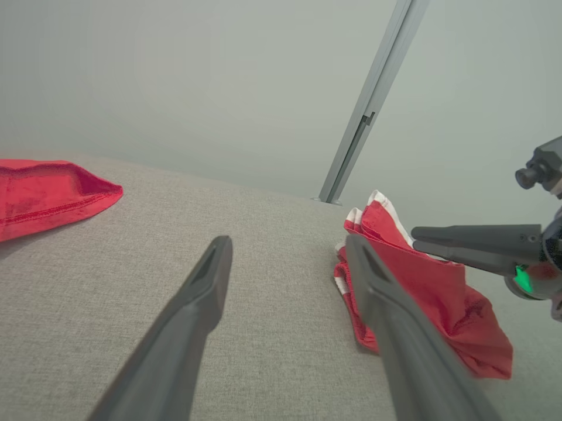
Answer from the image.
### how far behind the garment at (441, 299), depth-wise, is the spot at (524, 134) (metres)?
Around 0.548 meters.

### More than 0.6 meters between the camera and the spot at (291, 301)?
No.

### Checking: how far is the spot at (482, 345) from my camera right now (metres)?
Around 0.239 meters.

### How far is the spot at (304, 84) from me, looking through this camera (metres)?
Around 0.655 meters.

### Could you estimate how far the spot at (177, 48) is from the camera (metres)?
Around 0.585 meters.

